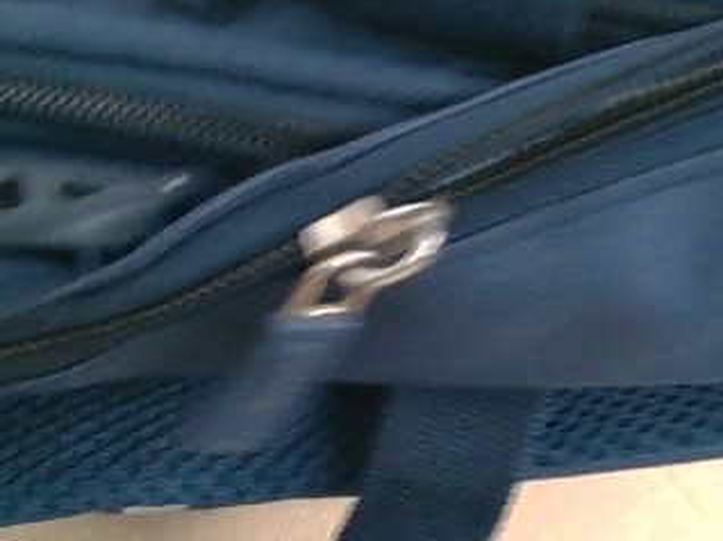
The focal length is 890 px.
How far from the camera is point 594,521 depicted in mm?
231

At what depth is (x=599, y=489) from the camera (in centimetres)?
23.8

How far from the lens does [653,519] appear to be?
23.9cm

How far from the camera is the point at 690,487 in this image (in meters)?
0.250
